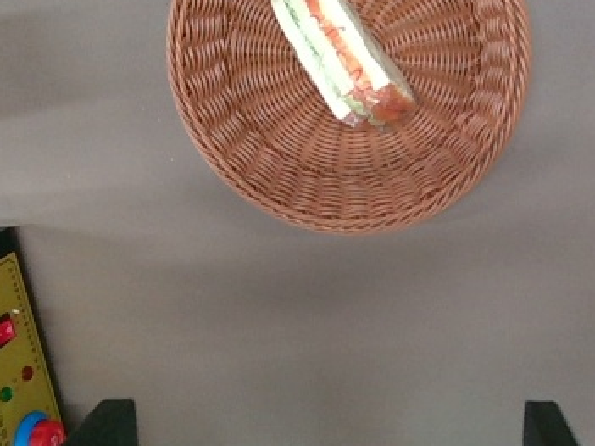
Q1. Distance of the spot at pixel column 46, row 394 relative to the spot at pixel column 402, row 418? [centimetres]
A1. roughly 36.8 centimetres

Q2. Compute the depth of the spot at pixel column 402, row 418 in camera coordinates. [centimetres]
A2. roughly 68.6 centimetres

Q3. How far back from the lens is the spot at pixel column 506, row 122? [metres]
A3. roughly 0.516 metres

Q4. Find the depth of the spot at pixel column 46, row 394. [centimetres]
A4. roughly 72.0 centimetres

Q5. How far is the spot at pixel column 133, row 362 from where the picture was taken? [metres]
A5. roughly 0.718 metres

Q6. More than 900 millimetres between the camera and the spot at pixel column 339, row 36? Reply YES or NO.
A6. NO

